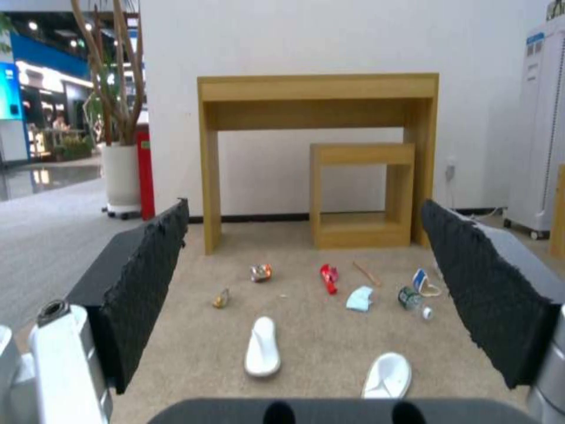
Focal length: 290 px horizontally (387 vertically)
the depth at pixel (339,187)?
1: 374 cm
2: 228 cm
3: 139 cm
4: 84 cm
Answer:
2: 228 cm
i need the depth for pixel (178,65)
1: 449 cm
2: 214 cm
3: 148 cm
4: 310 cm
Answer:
2: 214 cm
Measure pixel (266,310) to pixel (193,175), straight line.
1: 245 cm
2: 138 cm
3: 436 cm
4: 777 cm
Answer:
2: 138 cm
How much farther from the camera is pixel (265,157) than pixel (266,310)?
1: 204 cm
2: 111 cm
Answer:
2: 111 cm
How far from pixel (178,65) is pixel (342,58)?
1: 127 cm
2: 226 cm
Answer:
1: 127 cm
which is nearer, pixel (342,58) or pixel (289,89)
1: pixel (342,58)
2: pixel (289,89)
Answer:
2: pixel (289,89)
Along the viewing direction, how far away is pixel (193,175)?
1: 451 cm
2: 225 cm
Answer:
2: 225 cm
